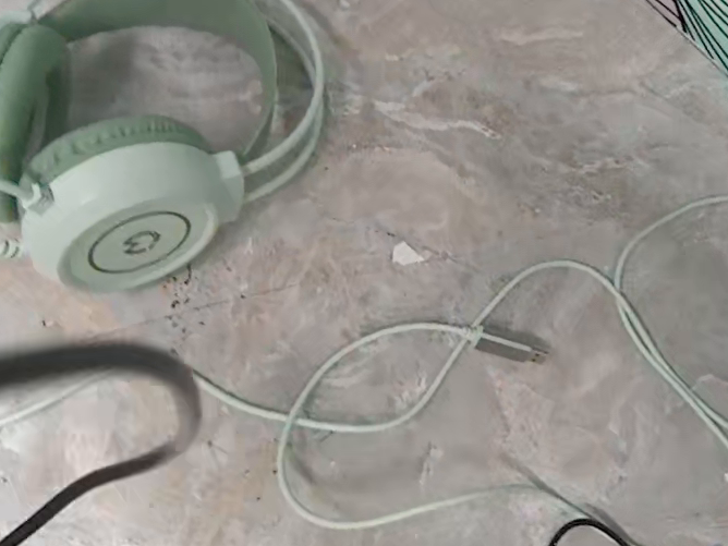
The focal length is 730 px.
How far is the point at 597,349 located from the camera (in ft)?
1.579

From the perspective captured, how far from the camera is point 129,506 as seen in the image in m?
0.428

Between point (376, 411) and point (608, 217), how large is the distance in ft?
0.689

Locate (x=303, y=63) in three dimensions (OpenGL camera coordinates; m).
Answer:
(-0.040, 0.142, -0.524)

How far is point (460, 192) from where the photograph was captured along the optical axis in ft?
1.663

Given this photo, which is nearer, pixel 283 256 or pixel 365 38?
pixel 283 256

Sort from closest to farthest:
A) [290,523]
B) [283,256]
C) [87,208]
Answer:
1. [87,208]
2. [290,523]
3. [283,256]

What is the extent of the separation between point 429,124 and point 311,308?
152 mm

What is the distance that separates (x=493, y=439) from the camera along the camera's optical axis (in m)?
0.456

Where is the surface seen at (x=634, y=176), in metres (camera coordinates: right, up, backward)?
(0.206, 0.068, -0.526)

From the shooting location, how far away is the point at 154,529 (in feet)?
1.396

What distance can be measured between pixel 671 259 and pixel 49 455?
1.320ft

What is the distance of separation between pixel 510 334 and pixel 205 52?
10.90 inches

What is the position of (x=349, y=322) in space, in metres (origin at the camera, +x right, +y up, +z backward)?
(-0.005, -0.026, -0.470)

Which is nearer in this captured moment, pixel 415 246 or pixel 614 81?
pixel 415 246

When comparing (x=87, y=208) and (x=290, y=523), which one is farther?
(x=290, y=523)

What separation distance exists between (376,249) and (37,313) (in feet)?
0.645

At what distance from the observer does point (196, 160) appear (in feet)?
1.330

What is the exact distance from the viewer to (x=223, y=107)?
50.8 cm

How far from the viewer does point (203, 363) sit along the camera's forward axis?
1.491 ft

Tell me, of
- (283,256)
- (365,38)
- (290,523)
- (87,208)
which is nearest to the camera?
(87,208)

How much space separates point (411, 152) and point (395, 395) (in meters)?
0.158

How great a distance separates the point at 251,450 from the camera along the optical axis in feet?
1.450
